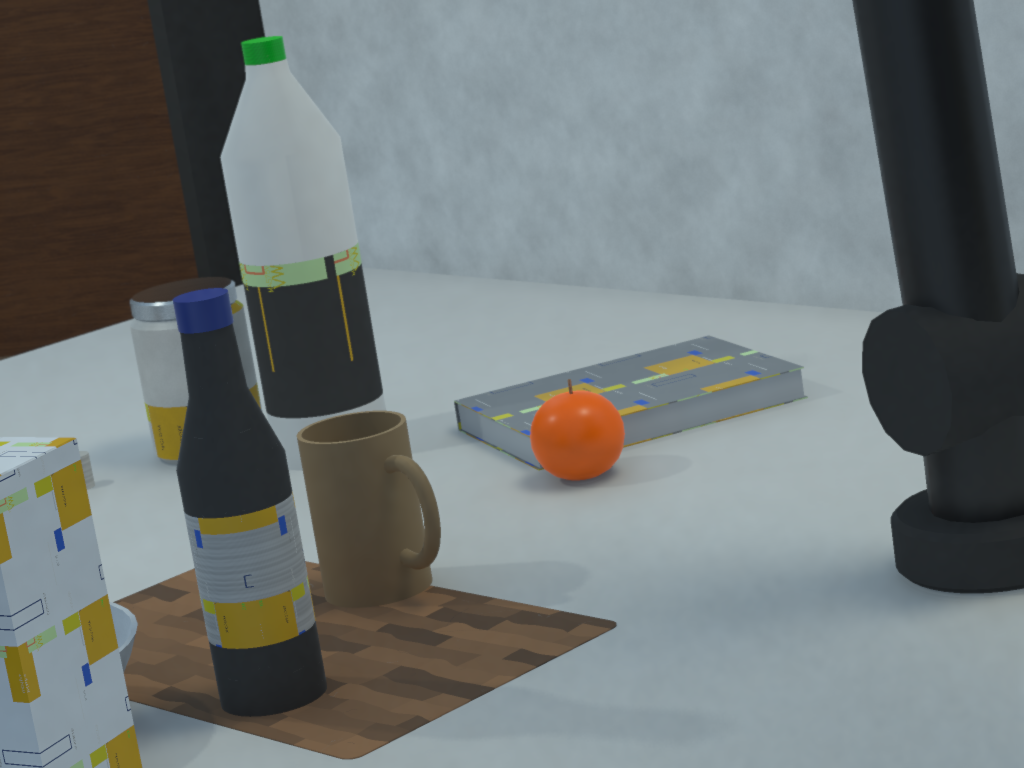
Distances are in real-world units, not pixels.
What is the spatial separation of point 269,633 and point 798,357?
0.70 m

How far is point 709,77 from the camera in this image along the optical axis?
83.57 inches

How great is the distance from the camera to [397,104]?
2.44 meters

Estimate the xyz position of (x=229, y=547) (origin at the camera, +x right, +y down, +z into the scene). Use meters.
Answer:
(-0.152, 0.088, 1.357)

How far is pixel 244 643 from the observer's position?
137.1cm

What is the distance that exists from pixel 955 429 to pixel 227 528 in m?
0.40

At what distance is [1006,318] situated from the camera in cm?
138.8

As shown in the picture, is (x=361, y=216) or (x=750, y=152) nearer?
(x=750, y=152)

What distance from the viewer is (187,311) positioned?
1.34 meters

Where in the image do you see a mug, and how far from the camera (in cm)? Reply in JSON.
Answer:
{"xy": [369, 509], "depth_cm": 151.7}

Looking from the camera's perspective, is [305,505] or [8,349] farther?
[8,349]

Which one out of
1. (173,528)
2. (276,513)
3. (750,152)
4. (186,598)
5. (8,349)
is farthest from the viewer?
(8,349)

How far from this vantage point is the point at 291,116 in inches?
70.84

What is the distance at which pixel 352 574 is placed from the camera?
5.014 ft

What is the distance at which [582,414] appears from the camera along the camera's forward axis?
1696 millimetres

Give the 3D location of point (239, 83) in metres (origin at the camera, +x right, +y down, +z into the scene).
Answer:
(-0.309, -0.341, 2.864)

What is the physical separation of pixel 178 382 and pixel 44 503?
69.2cm

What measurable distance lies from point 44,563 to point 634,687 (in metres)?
0.33
